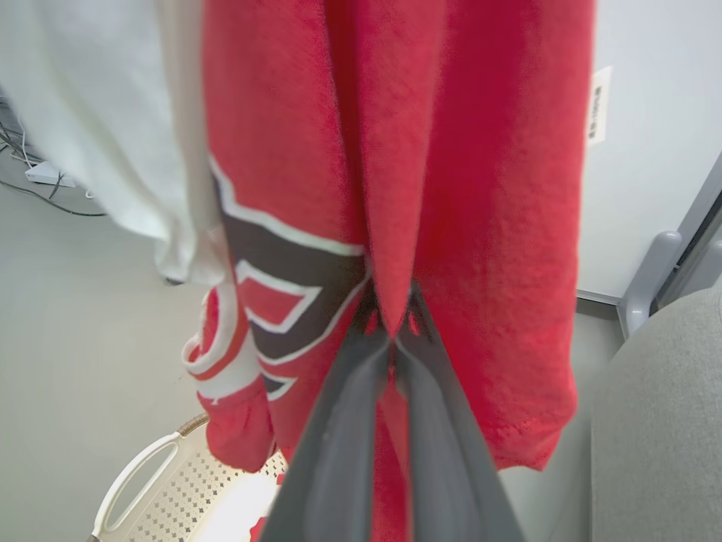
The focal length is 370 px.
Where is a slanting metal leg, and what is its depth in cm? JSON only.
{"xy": [653, 272], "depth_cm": 64.0}
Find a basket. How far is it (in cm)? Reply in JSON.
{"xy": [202, 501], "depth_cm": 46.3}
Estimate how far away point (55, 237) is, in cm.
95.6
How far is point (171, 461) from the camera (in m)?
0.406
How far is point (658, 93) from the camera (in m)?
0.484
